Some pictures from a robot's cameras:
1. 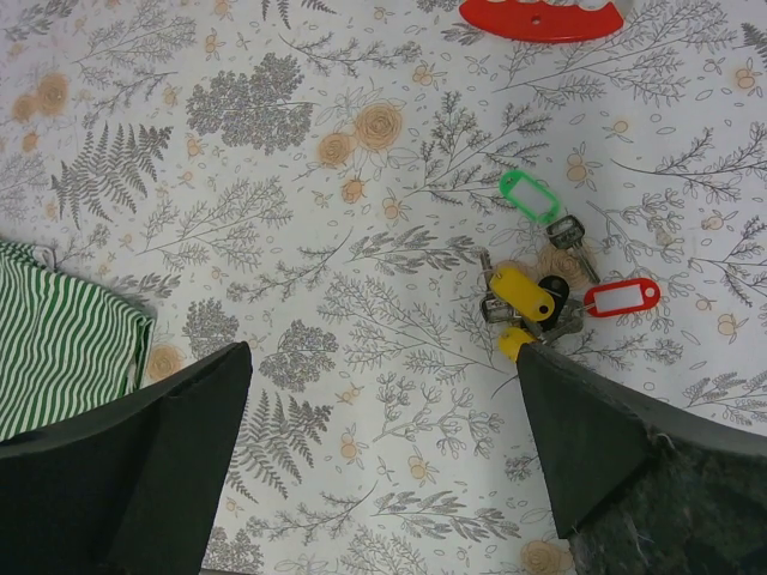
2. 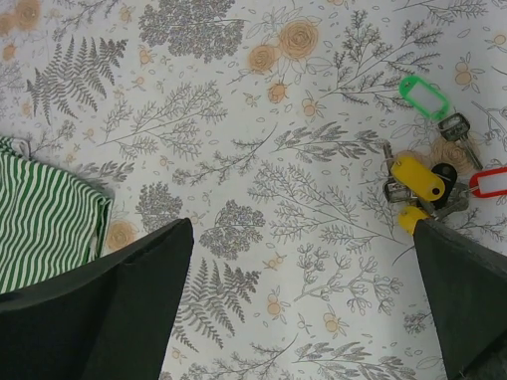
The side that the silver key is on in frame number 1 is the right.
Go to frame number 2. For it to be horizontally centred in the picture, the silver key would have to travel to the left.
